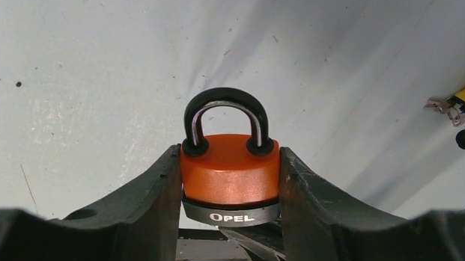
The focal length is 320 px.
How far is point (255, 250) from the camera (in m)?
0.204
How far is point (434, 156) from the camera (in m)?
0.421
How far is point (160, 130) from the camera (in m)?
0.264
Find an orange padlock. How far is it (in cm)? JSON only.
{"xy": [228, 162], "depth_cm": 13.1}
